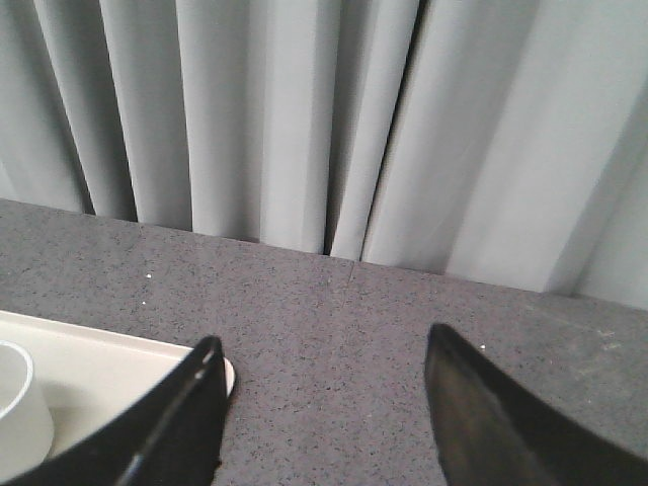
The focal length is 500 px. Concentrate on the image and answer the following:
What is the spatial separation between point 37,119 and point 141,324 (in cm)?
31.1

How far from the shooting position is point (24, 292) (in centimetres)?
58.0

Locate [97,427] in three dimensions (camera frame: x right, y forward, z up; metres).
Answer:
(-0.198, 0.446, -0.174)

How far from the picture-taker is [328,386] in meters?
0.501

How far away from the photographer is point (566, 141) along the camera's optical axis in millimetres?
538

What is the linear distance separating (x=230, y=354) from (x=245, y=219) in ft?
0.775

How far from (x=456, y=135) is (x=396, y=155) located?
7.1cm

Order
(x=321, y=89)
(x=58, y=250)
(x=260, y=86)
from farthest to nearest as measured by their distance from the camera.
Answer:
(x=58, y=250) → (x=260, y=86) → (x=321, y=89)

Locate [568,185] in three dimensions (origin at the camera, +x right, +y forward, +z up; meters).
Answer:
(0.276, 0.560, 0.051)

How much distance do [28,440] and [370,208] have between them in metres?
0.418

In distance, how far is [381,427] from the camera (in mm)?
468

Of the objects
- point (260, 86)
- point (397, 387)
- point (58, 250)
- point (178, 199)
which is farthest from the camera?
point (178, 199)

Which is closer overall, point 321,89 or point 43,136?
point 321,89

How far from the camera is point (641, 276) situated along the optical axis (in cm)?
62.5

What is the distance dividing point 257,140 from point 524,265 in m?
0.374

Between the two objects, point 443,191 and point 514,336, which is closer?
point 514,336

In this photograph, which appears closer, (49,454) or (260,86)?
(49,454)

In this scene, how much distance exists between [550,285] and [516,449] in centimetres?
63.1

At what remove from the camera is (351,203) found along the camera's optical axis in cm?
61.7

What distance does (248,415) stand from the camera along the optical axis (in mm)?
469

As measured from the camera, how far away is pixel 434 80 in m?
0.512

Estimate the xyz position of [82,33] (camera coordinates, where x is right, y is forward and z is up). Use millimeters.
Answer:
(-280, 591, 232)

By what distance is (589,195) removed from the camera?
0.555 metres
